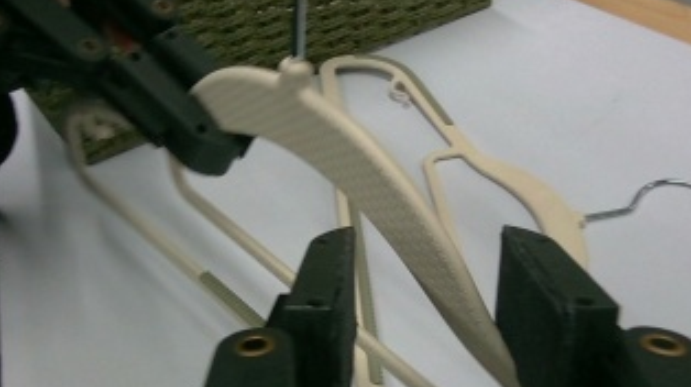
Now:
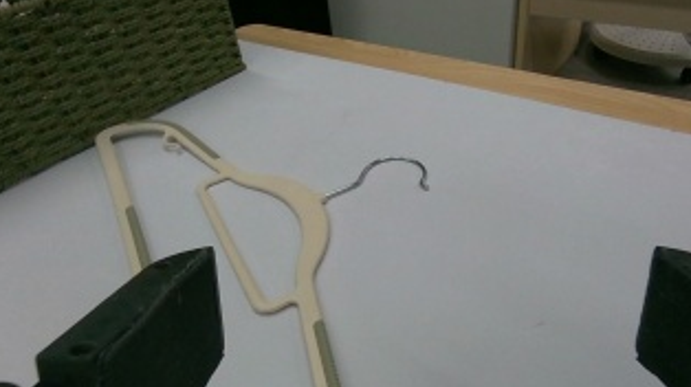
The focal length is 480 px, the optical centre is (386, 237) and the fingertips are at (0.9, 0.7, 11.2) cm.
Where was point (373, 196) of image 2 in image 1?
[648, 233]
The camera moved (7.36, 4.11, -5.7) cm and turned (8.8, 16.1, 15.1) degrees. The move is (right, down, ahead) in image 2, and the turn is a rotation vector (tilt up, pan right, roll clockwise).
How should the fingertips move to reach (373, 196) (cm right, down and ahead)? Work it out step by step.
In image 1: (648, 233)
Lens distortion: small
Corrected for the turn = (648, 233) rotated by (-8.8, -16.1, -15.1) degrees = (494, 258)
Shift in x = 494 - 373 = 121 px
Pixels from centre = 494 - 386 = 108 px
Depth = (focal length · move right - pixels from centre · move ahead) / shift = (480 · 7.36 - 108 · (-5.7)) / 121 = (3532.8 - (-615.6)) / 121 = 4148.4 / 121 = 34.3 cm
Right of the camera = (x - centre x) · depth / focal length = (373 - 386) · 34.3 / 480 = -0.9 cm
Down from the camera = (y - centre y) · depth / focal length = (196 - 237) · 34.3 / 480 = -2.9 cm
Offset = (right, down, depth) - fingertips = (-0.9, -2.9, 34.3) - (0.9, 0.7, 11.2) = (-1.8, -3.6, 23.1) cm
Between the fingers? no
